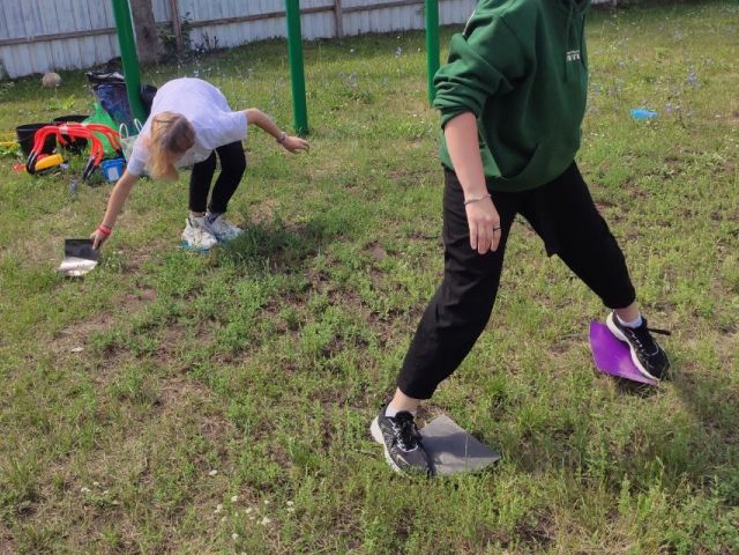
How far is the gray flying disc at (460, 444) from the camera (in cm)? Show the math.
Edges: (425, 423), (487, 469)
True size ≈ 25.6 cm
Size in the image = √((487 − 425)² + (469 − 423)²) = 77 px
Focal length ≈ 740 px
Distance from the camera = focal length × true size ÷ size in the image = 740 × 25.6 ÷ 77 = 246.0 cm
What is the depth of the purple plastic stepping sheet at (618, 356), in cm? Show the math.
Edges: (594, 320), (644, 385)
True size ≈ 31.4 cm
Size in the image = √((644 − 594)² + (385 − 320)²) = 82 px
Distance from the camera = focal length × true size ÷ size in the image = 740 × 31.4 ÷ 82 = 283.4 cm
